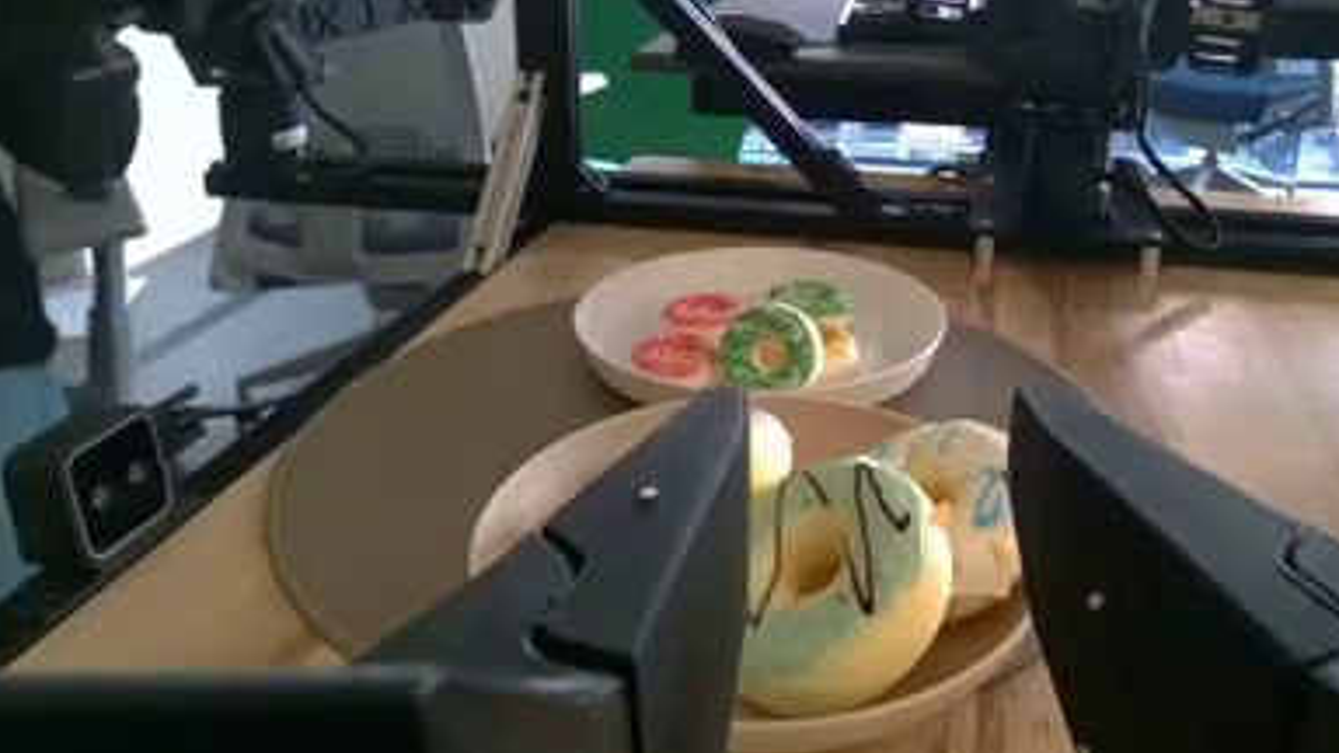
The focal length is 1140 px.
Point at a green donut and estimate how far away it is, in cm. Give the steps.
Location: (775, 343)
Opposite edges: (723, 346), (821, 346)
Apparent span = 821 - 723 = 98 px
Physical span ≈ 4.9 cm
Depth = focal length × physical span / apparent span = 1140 × 4.9 / 98 = 57.0 cm
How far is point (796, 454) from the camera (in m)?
0.48
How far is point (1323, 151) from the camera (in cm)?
292.9
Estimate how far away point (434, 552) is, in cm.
43.2
